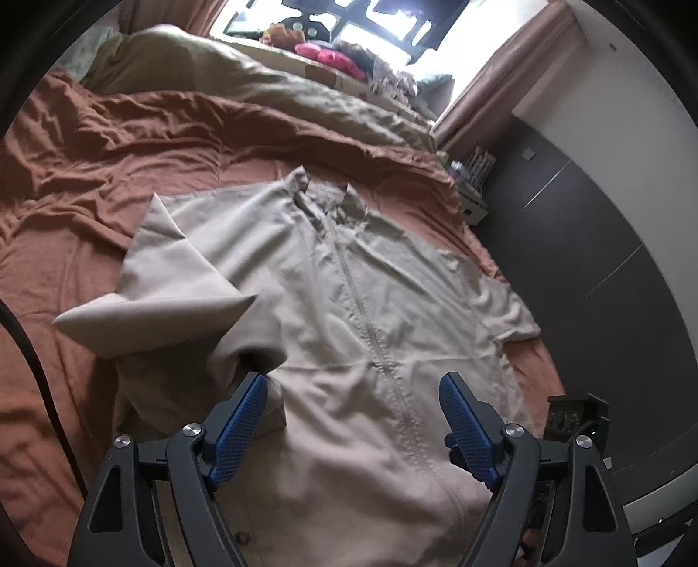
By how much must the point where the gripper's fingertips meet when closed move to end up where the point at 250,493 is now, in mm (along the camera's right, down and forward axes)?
(-90, 137, 51)

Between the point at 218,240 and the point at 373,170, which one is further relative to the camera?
the point at 373,170

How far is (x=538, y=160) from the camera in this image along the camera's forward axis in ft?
4.232

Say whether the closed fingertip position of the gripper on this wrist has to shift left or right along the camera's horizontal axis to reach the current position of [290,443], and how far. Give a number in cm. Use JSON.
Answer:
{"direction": "left", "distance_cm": 5.9}

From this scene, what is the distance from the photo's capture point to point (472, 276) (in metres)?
0.676

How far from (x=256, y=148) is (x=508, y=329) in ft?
2.456

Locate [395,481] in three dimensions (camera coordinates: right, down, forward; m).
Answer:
(0.046, 0.189, 0.235)

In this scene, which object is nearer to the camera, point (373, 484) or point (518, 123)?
point (373, 484)

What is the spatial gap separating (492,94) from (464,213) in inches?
34.01

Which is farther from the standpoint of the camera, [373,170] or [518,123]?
[518,123]

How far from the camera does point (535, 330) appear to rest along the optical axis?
2.366 feet

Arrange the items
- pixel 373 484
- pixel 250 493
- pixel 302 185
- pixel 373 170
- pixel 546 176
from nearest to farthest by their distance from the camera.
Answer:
1. pixel 250 493
2. pixel 373 484
3. pixel 302 185
4. pixel 373 170
5. pixel 546 176

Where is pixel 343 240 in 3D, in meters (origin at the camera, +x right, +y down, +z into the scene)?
(-0.016, -0.113, 0.481)

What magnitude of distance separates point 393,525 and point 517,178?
197.2 centimetres

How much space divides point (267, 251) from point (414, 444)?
328 mm

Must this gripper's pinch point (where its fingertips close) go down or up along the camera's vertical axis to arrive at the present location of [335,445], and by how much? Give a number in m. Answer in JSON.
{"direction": "down", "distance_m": 0.113}

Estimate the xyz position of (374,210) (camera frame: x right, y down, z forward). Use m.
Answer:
(0.053, -0.211, 0.591)

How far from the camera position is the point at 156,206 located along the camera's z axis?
290 millimetres

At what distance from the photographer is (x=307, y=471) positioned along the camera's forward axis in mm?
216

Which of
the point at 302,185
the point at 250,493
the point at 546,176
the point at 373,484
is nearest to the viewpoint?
the point at 250,493

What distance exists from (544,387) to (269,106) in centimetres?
116.8

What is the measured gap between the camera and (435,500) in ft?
0.754

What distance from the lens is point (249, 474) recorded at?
0.634 ft

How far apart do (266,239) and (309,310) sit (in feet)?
0.414

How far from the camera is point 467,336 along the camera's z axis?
505 millimetres

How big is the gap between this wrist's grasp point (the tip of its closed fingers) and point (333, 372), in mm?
186

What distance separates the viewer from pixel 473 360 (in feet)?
1.509
